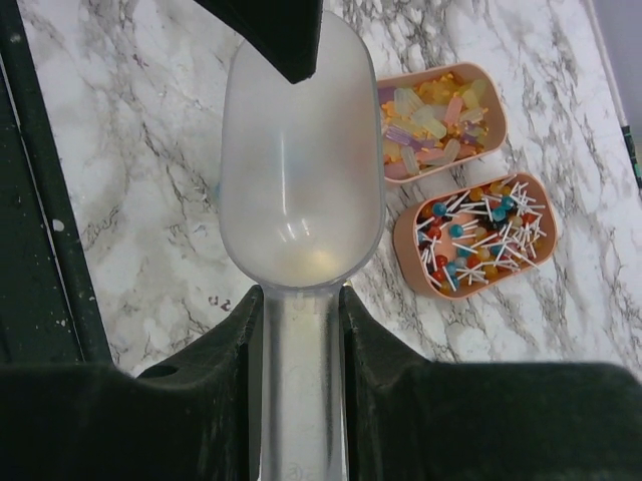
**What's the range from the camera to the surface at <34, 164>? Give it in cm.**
roughly 29.7 cm

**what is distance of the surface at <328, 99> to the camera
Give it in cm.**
roughly 14.6 cm

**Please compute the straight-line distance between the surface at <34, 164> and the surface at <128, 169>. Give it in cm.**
roughly 6.5 cm

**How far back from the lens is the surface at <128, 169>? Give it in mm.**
roughly 320 mm

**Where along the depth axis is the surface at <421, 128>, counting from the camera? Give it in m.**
roughly 0.403 m

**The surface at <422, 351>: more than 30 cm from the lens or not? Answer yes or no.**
yes

